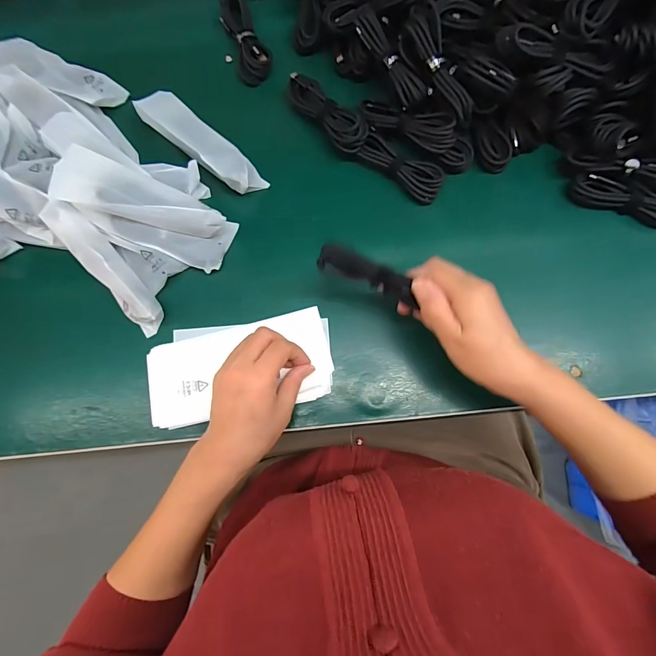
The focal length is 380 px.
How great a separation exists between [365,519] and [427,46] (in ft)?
1.395

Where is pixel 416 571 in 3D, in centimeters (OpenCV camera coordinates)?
(4.7, 13.0, 20.1)

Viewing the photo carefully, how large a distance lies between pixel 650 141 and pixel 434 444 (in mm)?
378

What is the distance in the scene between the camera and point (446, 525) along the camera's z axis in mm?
219

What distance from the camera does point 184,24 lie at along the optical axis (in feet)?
1.504

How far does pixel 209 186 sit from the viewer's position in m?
0.410

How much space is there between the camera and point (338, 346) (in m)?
0.382

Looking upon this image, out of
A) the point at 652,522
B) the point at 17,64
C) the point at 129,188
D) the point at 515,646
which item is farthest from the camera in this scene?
the point at 17,64

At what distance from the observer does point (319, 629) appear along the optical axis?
17.7 cm

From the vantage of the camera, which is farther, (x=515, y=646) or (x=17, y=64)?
(x=17, y=64)

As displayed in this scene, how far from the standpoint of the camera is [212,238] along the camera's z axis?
382 mm

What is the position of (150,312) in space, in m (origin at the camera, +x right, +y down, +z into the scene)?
(-0.169, -0.014, 0.348)

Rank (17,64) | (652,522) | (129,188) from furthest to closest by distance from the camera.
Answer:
(17,64), (129,188), (652,522)

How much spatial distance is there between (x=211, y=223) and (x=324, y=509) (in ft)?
0.902

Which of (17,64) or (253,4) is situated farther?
(253,4)

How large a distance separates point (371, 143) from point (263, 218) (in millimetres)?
142

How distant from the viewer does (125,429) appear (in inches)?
14.28

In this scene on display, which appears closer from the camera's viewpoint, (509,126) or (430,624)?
(430,624)

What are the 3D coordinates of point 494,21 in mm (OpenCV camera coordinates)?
(162, -300, 380)

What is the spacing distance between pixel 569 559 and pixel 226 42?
0.583 m

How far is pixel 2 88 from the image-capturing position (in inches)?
15.37

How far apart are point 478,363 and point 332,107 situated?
30.6cm

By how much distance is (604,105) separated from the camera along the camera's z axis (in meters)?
0.377
